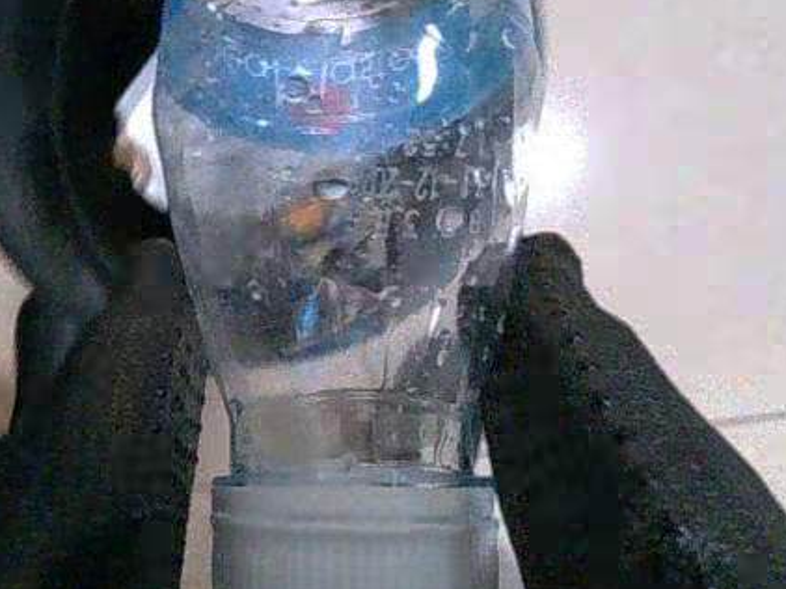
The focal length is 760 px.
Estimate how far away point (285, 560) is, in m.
0.075
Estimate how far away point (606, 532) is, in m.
0.064
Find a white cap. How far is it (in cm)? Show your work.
Pixel: (347, 569)
Endpoints: (213, 568), (496, 568)
Size in pixels = 496 - 213 = 283 px
Physical size: about 3.0 cm
Depth = focal length * physical size / size in pixels = 760 * 3.0 / 283 = 8.1 cm
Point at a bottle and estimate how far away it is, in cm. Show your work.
Pixel: (347, 94)
Endpoints: (172, 218), (520, 218)
Size in pixels = 520 - 172 = 348 px
Physical size: about 4.4 cm
Depth = focal length * physical size / size in pixels = 760 * 4.4 / 348 = 9.6 cm
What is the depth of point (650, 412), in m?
0.067
